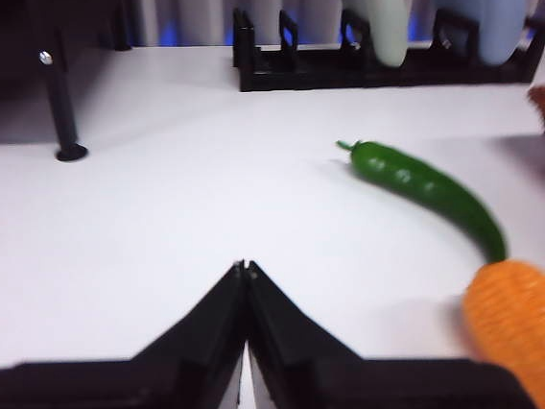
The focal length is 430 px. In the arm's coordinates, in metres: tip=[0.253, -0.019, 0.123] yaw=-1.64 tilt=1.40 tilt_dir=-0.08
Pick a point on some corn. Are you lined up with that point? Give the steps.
Corn: pixel (512, 327)
Where the gripper would land if it went straight down: below the picture
Gap right in the picture: about 0.125 m
Gap up in the picture: about 0.039 m
Picture right, in the arm's axes = (cos(yaw), sin(yaw)) = (cos(-1.64), sin(-1.64)) = (-0.069, -0.998)
Picture up, in the arm's axes = (-sin(yaw), cos(yaw)) = (0.998, -0.069)
Move = gap right * picture right + gap up * picture up = 0.125 * (-0.069, -0.998) + 0.039 * (0.998, -0.069) = (0.030, -0.127) m
Goal = tip + move = (0.253, -0.019) + (0.030, -0.127) = (0.283, -0.146) m
Distance to move = sqrt(0.030^2 + (-0.127)^2) = 0.130 m
Lined up (within 0.02 m)? 0.130 >= 0.02, so no
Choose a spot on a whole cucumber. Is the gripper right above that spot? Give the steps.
Whole cucumber: pixel (429, 193)
Where the gripper would land if it went straight down: below the picture
Gap right in the picture: about 0.145 m
Gap up in the picture: about 0.184 m
Picture right, in the arm's axes = (cos(yaw), sin(yaw)) = (cos(-1.64), sin(-1.64)) = (-0.069, -0.998)
Picture up, in the arm's axes = (-sin(yaw), cos(yaw)) = (0.998, -0.069)
Move = gap right * picture right + gap up * picture up = 0.145 * (-0.069, -0.998) + 0.184 * (0.998, -0.069) = (0.174, -0.157) m
Goal = tip + move = (0.253, -0.019) + (0.174, -0.157) = (0.427, -0.176) m
Distance to move = sqrt(0.174^2 + (-0.157)^2) = 0.234 m
Lined up (within 0.02 m)? 0.234 >= 0.02, so no
